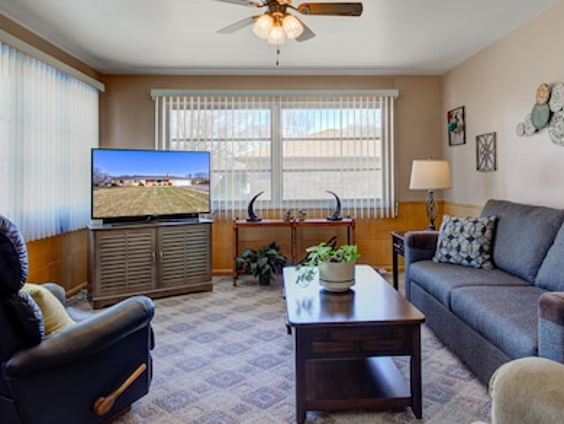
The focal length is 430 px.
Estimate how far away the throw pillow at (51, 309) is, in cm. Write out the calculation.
Edge pixels: (31, 283), (57, 332)
Real size ≈ 24.3 cm
Size in pixels = √((57 - 31)² + (332 - 283)²) = 55 px
Distance from the camera = focal length · real size / size in pixels = 430 · 24.3 / 55 = 190.0 cm
